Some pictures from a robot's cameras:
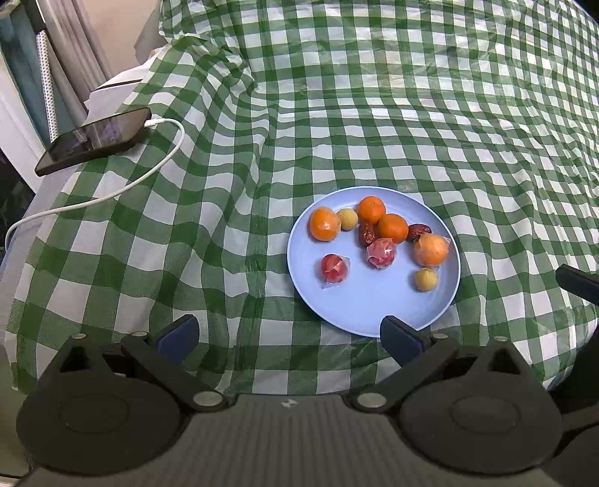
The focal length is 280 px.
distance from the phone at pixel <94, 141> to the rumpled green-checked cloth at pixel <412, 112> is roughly 54 cm
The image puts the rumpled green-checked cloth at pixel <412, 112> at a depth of 47 cm.
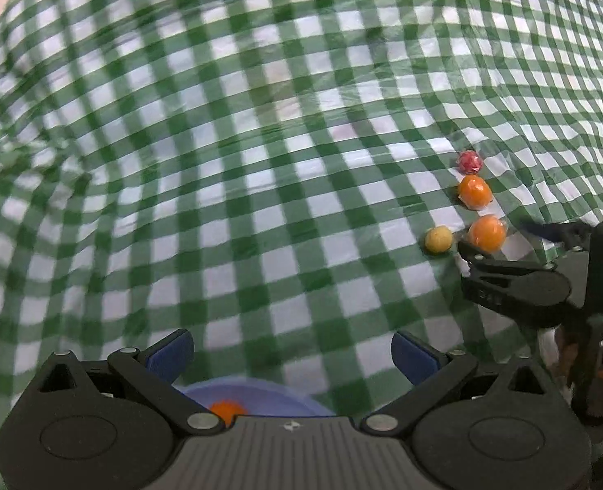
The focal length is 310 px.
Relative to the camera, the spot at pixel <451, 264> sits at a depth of 27 cm.
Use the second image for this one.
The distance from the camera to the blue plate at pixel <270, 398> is 20 cm.
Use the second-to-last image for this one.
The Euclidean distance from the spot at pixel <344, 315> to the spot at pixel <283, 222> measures 15 cm.
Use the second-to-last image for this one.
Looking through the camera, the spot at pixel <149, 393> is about 6 cm away.
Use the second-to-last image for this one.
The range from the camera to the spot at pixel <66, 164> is 22 cm.
